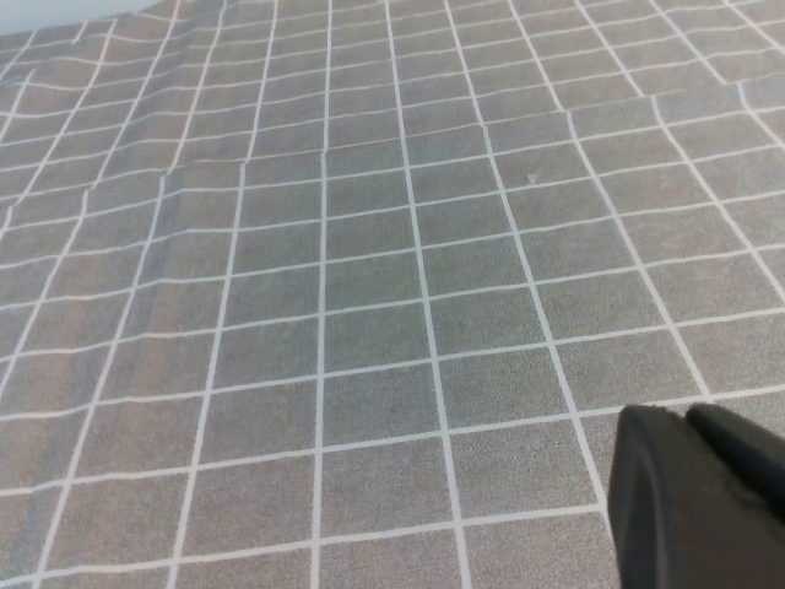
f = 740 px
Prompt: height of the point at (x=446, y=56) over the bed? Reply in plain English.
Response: Its height is 0.000 meters.

